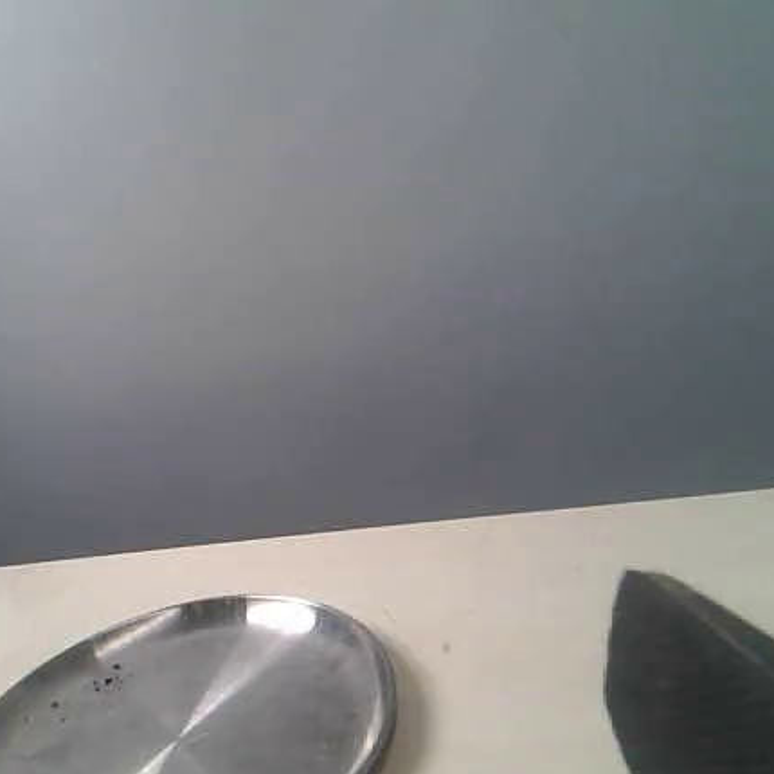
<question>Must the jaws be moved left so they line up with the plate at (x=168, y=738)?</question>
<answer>yes</answer>
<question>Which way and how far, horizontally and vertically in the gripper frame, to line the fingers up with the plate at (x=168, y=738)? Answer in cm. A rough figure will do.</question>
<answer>5 left / 28 down</answer>
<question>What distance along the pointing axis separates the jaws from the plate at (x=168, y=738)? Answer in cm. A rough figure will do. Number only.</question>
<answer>29</answer>
